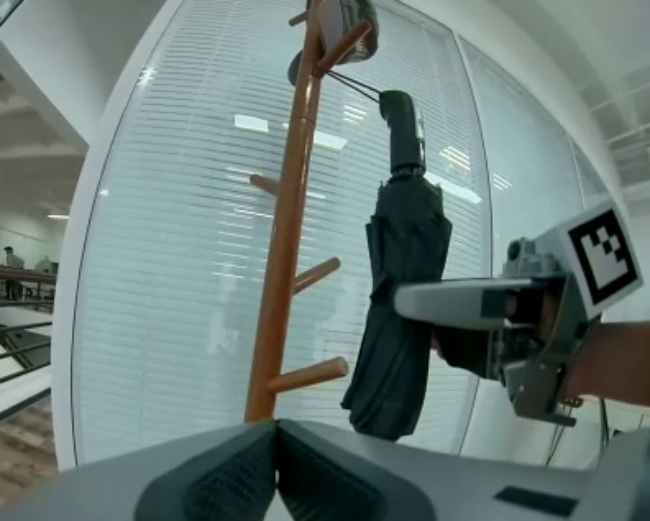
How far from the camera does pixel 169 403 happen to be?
1.255 ft

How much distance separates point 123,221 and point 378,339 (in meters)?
0.518

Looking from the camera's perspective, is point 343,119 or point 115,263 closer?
point 115,263

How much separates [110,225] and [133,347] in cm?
26.0

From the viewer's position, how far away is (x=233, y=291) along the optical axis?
0.468m

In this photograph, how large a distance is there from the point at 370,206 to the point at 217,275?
387 millimetres

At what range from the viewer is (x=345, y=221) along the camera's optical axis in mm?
579

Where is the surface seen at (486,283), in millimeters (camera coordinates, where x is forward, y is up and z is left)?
(161, -13, -111)

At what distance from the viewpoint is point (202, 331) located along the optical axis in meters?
0.433

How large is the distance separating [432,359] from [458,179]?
1.736ft

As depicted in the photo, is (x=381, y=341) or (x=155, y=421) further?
(x=155, y=421)

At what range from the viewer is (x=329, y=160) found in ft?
1.935

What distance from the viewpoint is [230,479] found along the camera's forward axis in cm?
5.6

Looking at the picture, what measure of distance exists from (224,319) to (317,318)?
0.198 metres

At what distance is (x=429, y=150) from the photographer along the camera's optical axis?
0.717 m

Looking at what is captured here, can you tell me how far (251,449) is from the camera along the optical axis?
0.071 m

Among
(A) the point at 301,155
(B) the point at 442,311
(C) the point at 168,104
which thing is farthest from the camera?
(C) the point at 168,104

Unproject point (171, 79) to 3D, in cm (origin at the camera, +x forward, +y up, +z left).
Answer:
(48.3, 46.9, 35.1)

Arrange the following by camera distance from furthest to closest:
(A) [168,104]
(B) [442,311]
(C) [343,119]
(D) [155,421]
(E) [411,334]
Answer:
1. (C) [343,119]
2. (A) [168,104]
3. (D) [155,421]
4. (E) [411,334]
5. (B) [442,311]

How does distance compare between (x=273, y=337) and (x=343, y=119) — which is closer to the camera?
(x=273, y=337)

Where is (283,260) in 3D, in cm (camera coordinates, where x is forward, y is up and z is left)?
(25.6, 0.0, 4.3)

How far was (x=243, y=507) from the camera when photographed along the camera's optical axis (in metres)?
0.060

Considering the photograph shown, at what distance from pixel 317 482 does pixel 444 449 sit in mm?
810
